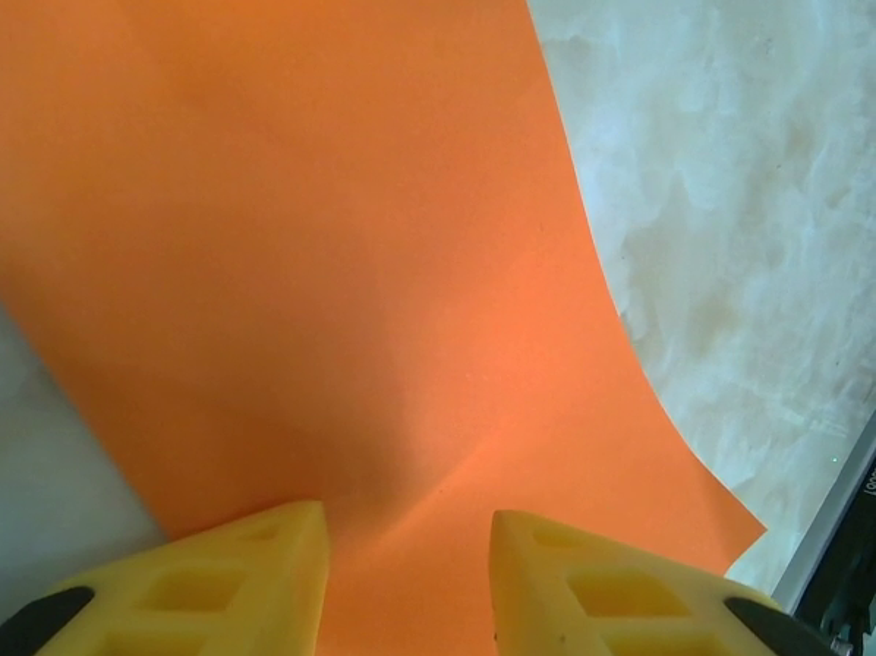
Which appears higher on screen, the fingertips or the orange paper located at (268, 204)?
the orange paper located at (268, 204)
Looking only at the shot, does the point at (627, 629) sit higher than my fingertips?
no
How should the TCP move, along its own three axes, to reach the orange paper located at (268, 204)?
left: 0.019 m; up: 0.052 m; forward: 0.010 m
